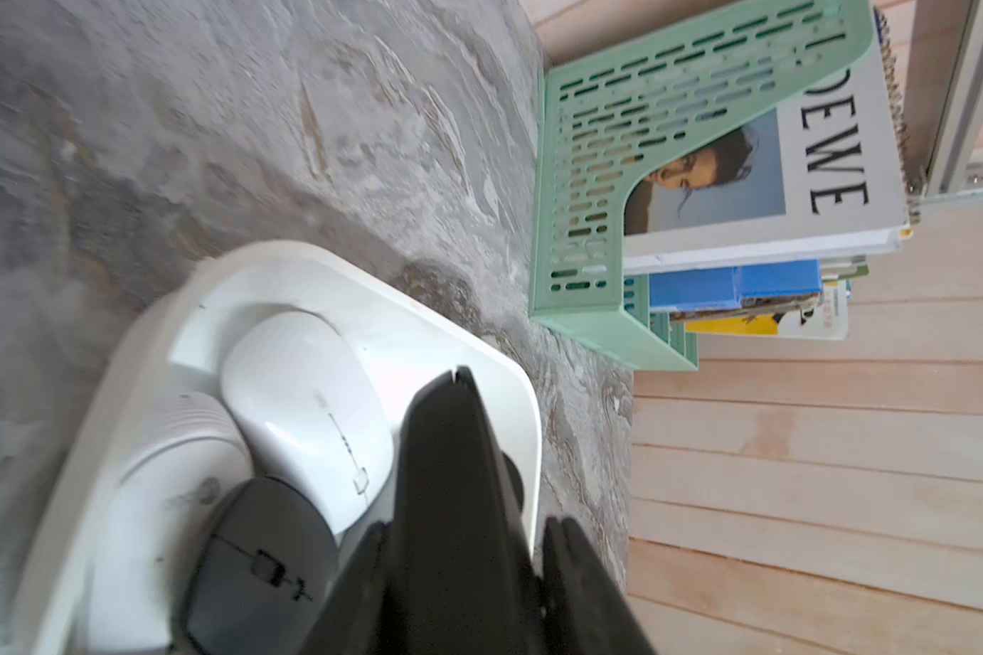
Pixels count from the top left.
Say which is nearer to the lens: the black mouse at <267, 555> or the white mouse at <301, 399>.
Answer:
I'd say the black mouse.
